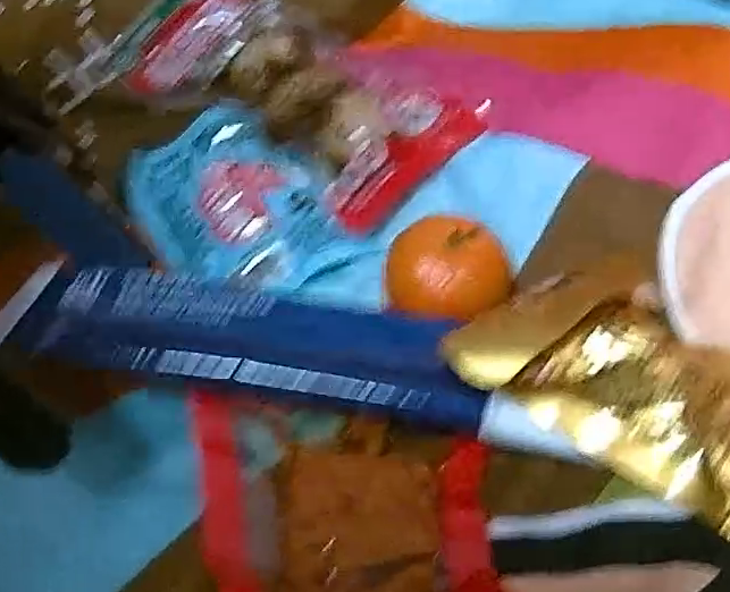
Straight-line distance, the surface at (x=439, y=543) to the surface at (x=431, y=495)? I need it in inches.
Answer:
0.6in
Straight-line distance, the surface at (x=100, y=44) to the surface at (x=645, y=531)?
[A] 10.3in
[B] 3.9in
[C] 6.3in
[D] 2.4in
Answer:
[A]
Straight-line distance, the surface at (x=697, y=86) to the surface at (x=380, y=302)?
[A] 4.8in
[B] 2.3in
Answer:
[A]
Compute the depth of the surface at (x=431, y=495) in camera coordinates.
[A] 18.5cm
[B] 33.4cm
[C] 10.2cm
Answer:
[A]
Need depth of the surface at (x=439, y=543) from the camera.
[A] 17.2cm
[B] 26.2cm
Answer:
[A]
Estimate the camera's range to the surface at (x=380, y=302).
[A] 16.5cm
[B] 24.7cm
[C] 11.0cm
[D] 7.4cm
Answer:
[B]
